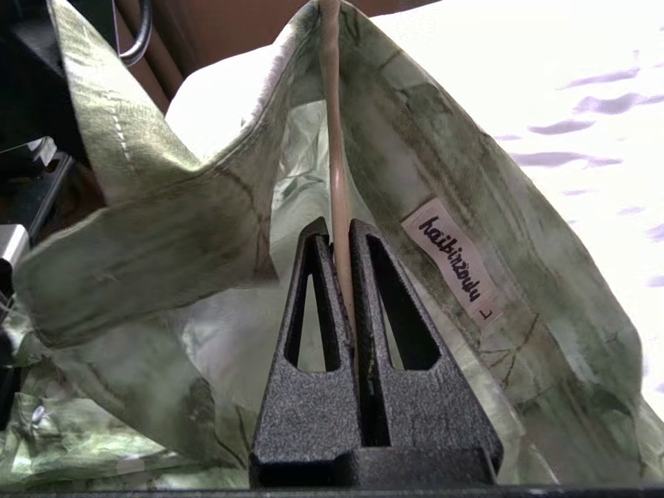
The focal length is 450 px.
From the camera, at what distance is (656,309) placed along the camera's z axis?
29.0cm

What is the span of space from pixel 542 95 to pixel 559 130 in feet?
0.207

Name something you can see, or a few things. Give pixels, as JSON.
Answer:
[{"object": "neck label", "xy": [457, 259]}, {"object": "thin cream hanger", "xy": [335, 138]}]

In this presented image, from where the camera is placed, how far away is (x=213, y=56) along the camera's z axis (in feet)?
4.639

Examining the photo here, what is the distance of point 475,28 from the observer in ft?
1.979

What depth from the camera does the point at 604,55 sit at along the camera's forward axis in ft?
1.595

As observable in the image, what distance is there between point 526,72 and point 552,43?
0.205 feet

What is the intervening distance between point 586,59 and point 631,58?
4.0cm

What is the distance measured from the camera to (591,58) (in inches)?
19.25

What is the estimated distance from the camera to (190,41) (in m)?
1.355

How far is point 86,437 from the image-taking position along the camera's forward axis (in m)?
0.310

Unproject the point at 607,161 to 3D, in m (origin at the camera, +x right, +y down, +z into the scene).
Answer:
(0.231, -0.074, 0.383)

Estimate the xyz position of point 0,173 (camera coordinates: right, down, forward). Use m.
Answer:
(-0.446, -0.102, 0.566)

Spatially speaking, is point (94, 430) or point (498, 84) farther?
point (498, 84)

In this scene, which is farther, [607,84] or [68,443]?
[607,84]

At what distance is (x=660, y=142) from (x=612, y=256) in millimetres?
134

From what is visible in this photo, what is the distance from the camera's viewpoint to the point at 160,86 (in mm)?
1403

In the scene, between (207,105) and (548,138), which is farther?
(207,105)
